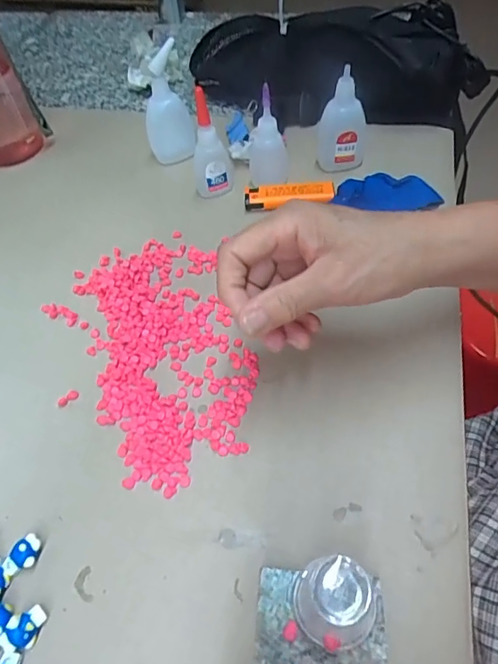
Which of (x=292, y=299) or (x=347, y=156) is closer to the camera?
(x=292, y=299)

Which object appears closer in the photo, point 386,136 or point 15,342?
point 15,342

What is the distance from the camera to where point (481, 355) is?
62.2 centimetres

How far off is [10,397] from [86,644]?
0.559ft

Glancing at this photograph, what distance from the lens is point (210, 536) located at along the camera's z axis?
0.273 meters

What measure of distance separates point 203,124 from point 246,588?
0.351 meters

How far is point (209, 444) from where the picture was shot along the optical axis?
304 mm

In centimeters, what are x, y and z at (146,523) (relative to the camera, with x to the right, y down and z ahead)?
(-6.0, 11.2, 27.9)

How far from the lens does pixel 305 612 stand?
23.0cm

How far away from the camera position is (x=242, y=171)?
479 mm

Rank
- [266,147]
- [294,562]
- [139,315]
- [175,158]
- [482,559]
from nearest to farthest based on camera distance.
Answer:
[294,562]
[482,559]
[139,315]
[266,147]
[175,158]

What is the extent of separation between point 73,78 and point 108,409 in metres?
0.515

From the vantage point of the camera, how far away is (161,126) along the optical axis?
471 mm

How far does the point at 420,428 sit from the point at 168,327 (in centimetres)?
18.8

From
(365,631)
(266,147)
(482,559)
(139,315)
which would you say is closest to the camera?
(365,631)

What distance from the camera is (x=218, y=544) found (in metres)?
0.270

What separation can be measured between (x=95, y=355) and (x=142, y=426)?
0.075 meters

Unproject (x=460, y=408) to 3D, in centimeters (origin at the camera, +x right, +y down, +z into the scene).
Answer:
(13.5, 4.9, 30.6)

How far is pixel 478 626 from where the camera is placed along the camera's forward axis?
10.84 inches

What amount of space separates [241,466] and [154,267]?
0.624 feet

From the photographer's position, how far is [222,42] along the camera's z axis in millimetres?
543

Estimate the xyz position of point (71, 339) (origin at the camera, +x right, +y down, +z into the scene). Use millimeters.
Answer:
(-136, 6, 366)
